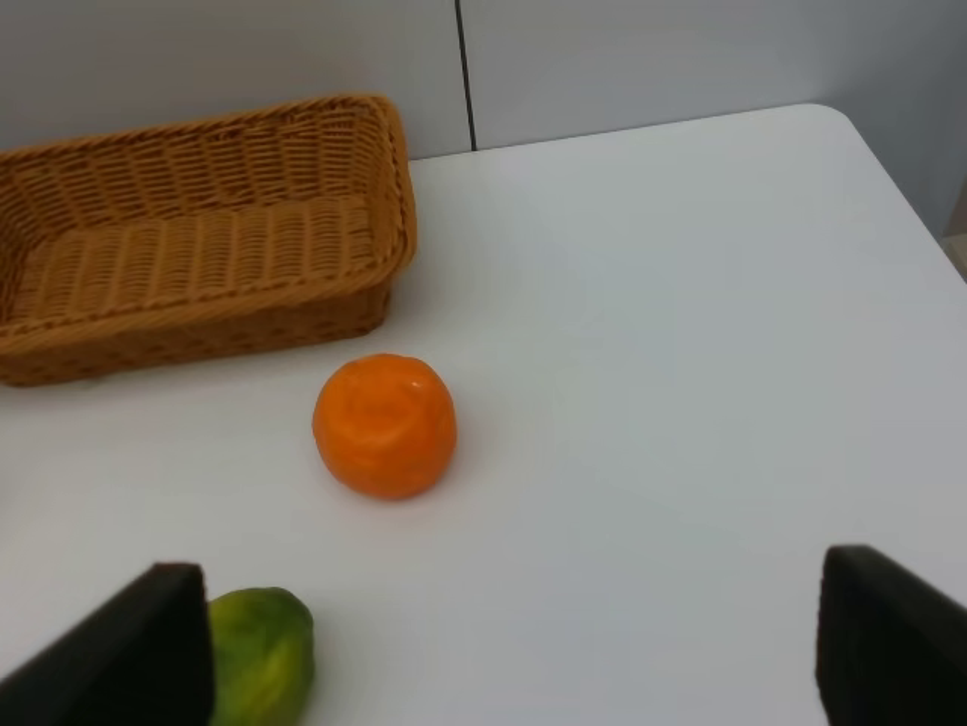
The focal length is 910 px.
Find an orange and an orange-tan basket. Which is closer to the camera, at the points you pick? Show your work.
Orange: at (384, 425), depth ≈ 44.3 cm
Orange-tan basket: at (197, 325), depth ≈ 51.0 cm
Compare the depths: 44.3 < 51.0
Closer: orange
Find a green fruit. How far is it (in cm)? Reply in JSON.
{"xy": [260, 654], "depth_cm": 36.3}
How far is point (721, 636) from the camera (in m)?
0.402
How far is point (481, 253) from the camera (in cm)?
60.4
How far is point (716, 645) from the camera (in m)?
0.399
